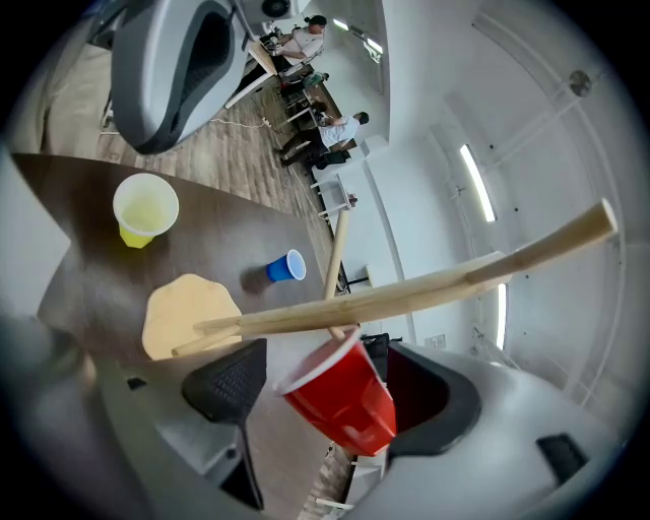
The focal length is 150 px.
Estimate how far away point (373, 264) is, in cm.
355.0
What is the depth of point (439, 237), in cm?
290.7
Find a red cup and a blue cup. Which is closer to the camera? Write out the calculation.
Red cup: pixel (337, 389), depth ~ 7.7 cm
Blue cup: pixel (297, 268), depth ~ 37.4 cm
Depths: 7.7 < 37.4
Closer: red cup
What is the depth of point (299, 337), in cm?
40.4
